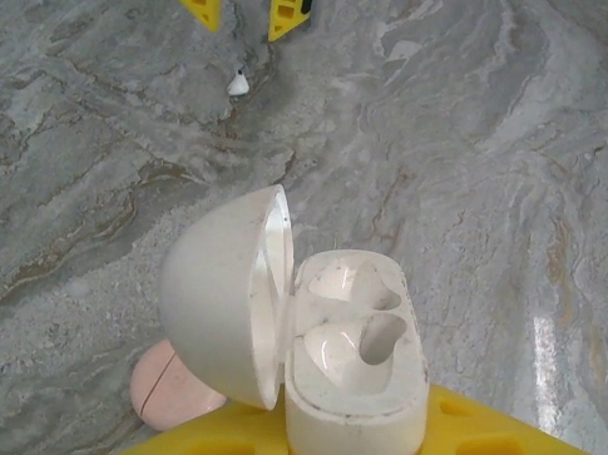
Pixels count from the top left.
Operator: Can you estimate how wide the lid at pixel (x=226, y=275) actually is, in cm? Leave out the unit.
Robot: 1.9
